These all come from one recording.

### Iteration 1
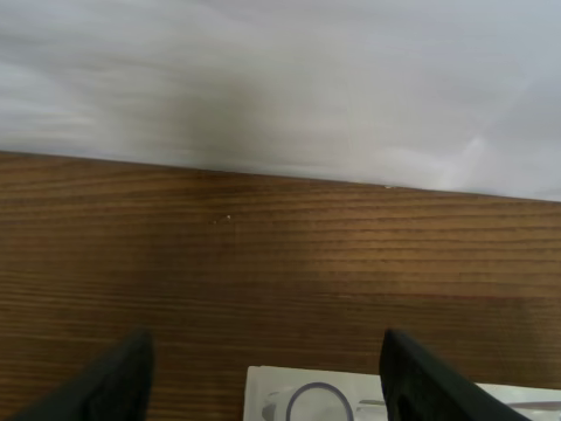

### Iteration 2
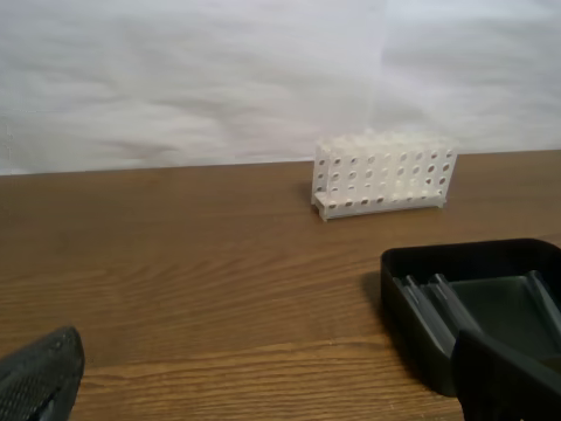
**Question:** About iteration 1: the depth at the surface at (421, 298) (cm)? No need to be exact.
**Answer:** 24

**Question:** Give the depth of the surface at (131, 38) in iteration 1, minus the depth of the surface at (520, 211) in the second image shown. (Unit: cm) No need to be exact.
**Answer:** -34

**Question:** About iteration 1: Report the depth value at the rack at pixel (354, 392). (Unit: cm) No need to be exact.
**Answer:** 21

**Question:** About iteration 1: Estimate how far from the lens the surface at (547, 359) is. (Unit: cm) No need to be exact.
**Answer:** 23

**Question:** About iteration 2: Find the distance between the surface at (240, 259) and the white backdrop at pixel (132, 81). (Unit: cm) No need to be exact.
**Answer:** 31

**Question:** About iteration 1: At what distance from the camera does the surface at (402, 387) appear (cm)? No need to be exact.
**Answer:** 8

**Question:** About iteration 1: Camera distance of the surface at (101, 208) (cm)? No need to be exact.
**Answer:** 25

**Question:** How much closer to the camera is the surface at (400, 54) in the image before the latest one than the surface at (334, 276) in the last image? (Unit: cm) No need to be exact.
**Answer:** 20

